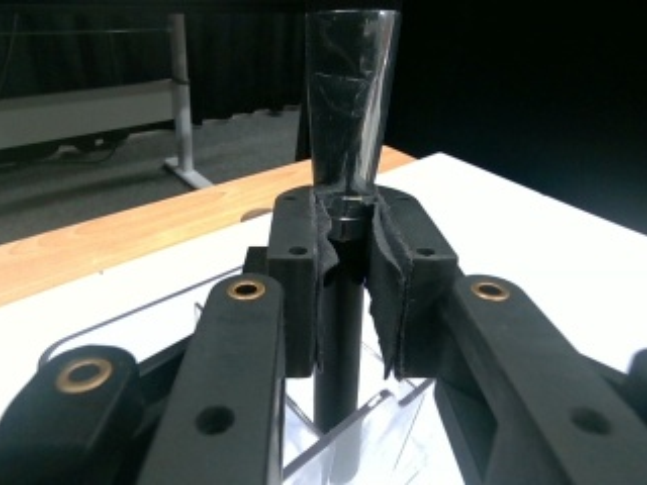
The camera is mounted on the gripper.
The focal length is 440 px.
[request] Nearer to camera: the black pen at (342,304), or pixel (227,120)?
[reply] I'd say the black pen at (342,304).
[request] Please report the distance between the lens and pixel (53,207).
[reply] 1.50 m or so.
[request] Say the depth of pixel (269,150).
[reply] I'd say 2.14 m.
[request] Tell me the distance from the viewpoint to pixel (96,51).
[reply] That's 1.68 m.
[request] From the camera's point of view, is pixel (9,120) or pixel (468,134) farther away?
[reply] It's pixel (9,120).
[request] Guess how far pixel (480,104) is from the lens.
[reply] Depth: 0.91 m.
